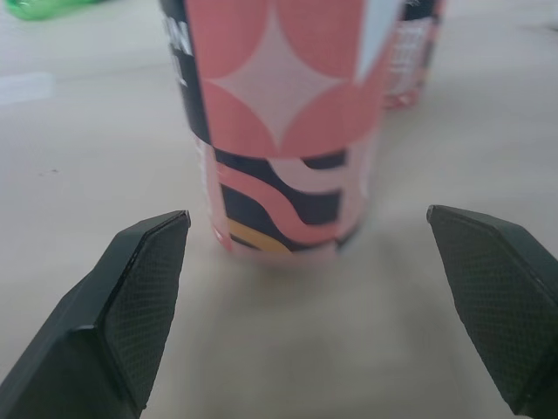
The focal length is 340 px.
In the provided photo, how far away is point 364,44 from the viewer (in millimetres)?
81

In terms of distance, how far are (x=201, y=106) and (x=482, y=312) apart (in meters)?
0.09

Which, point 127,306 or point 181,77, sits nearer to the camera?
point 127,306

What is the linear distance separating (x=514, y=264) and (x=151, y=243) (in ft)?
0.24

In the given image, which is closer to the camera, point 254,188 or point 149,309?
point 149,309

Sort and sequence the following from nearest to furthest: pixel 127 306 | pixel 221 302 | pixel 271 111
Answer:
1. pixel 127 306
2. pixel 271 111
3. pixel 221 302

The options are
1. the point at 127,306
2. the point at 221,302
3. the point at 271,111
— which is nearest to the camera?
the point at 127,306

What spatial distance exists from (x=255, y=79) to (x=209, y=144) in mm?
25

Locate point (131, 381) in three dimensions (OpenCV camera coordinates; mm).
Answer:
(-27, 32, 63)

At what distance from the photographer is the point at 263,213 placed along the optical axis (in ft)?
0.35

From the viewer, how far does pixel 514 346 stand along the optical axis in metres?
0.07

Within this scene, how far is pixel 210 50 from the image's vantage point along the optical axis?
8.1 cm

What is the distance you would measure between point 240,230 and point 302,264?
0.03m

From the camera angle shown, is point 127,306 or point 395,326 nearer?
point 127,306

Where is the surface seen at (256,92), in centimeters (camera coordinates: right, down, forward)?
(-0.5, -2.9, 8.5)

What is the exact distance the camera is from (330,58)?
7.9 cm

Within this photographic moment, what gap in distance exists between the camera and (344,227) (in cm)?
11.8

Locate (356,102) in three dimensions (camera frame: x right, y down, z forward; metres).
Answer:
(0.021, -0.028, 0.090)

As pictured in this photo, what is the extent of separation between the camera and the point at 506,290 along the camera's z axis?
0.222ft

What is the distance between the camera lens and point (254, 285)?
128mm

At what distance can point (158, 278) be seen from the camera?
7.7 cm
